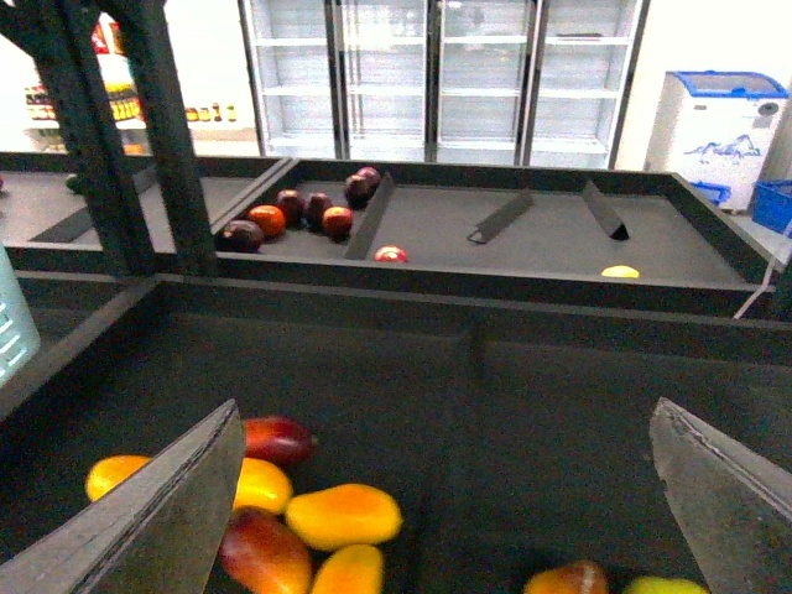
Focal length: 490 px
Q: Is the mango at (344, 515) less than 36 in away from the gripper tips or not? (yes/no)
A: Yes
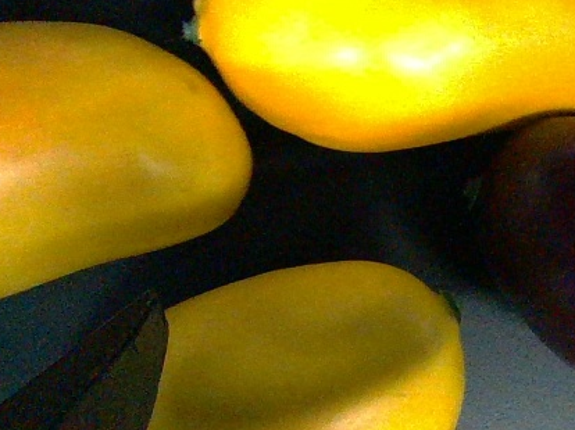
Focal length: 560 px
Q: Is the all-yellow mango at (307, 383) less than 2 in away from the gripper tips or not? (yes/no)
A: Yes
